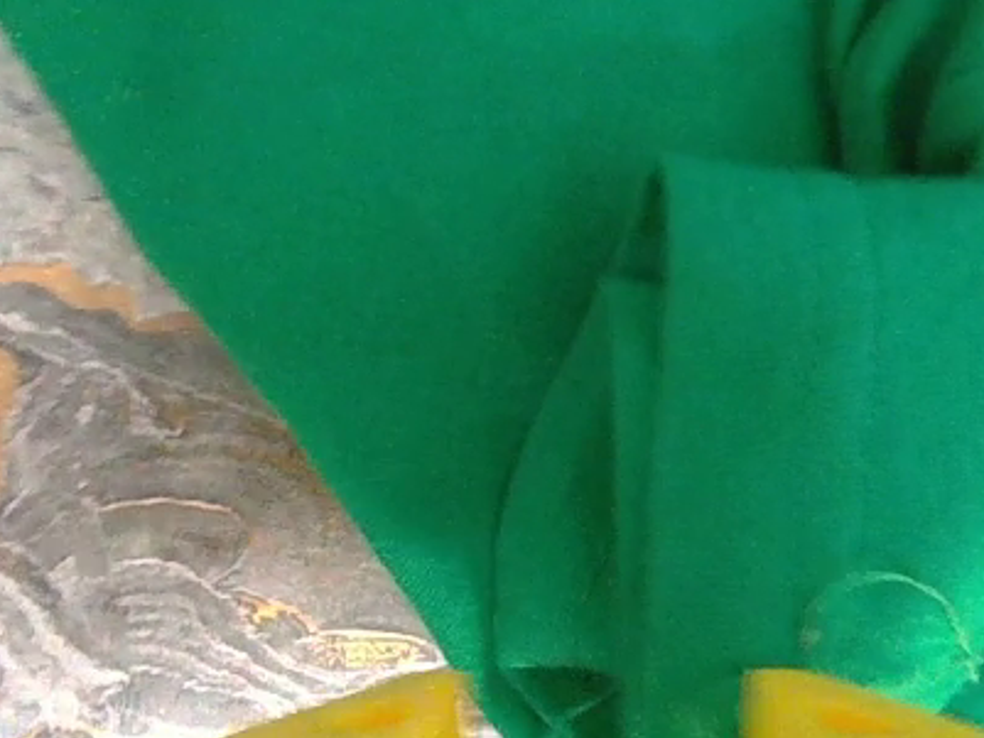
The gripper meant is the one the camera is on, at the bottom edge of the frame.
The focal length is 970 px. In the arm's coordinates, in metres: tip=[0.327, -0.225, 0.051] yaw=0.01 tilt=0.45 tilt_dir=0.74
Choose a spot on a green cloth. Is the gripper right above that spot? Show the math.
Green cloth: at (774, 214)
Where the gripper would land: (549, 639)
Error right in the image ~ 0.025 m
Error up in the image ~ 0.049 m
Image right, in the arm's axes = (cos(yaw), sin(yaw)) = (cos(0.01), sin(0.01)) = (1.000, 0.010)
Image up, in the arm's axes = (-sin(yaw), cos(yaw)) = (-0.010, 1.000)
Move = error right * image right + error up * image up = 0.025 * (1.000, 0.010) + 0.049 * (-0.010, 1.000) = (0.025, 0.049) m
Goal = tip + move = (0.327, -0.225) + (0.025, 0.049) = (0.352, -0.176) m
Length of the move = sqrt(0.025**2 + 0.049**2) = 0.055 m
Lined up (within 0.02 m)? 0.055 >= 0.02, so no
